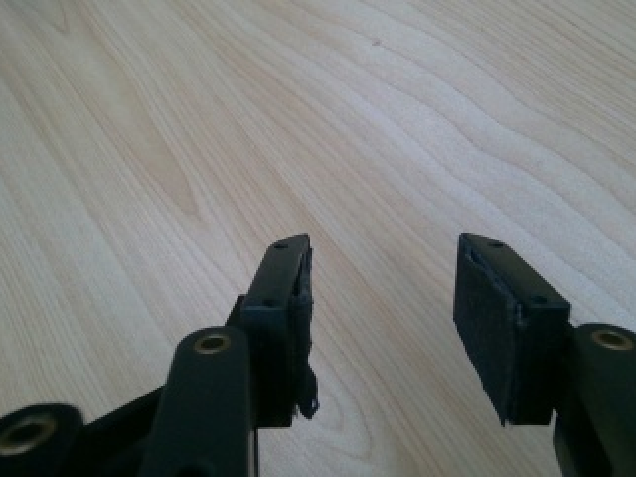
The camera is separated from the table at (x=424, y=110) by 18.2 cm.
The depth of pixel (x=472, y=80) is 18.1 cm.
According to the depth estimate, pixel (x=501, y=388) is 7.5 cm from the camera.
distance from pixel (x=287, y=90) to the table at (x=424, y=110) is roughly 6.4 cm
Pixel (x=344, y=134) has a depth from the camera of 18.7 cm.
